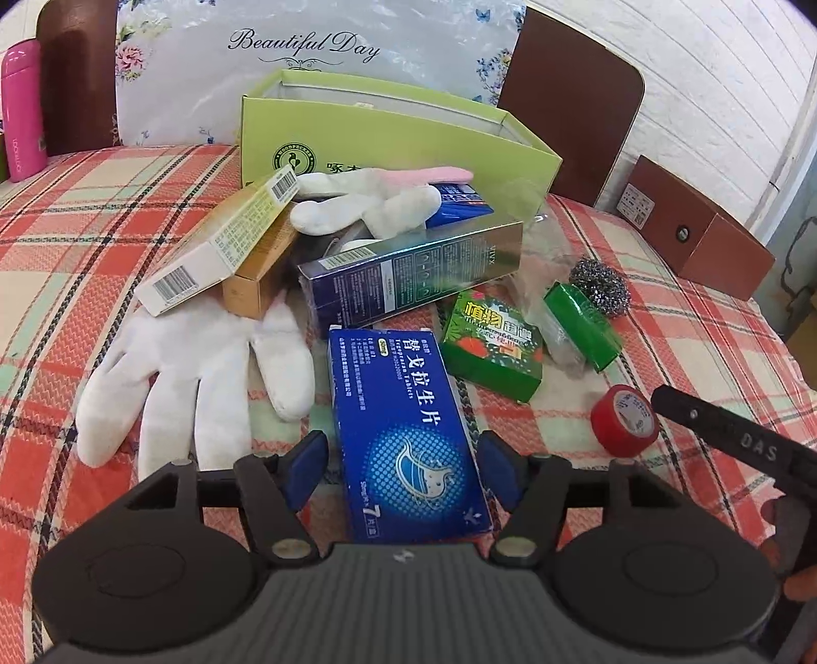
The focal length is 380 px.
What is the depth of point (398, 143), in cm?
27.4
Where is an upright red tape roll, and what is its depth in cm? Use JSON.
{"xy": [625, 422], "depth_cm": 18.6}
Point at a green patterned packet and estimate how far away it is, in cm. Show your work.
Pixel: (490, 352)
Edge pixels: (445, 324), (542, 363)
Size in the image = √((542 − 445)² + (363 − 324)²) = 105 px
Actual size ≈ 6.1 cm
Distance from the camera = focal length × actual size ÷ size in the image = 380 × 6.1 ÷ 105 = 22.1 cm
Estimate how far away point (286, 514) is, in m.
0.071
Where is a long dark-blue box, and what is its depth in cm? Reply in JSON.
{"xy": [409, 276], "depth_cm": 20.8}
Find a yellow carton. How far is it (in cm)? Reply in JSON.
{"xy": [220, 251], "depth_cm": 15.1}
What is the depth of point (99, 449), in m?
0.118
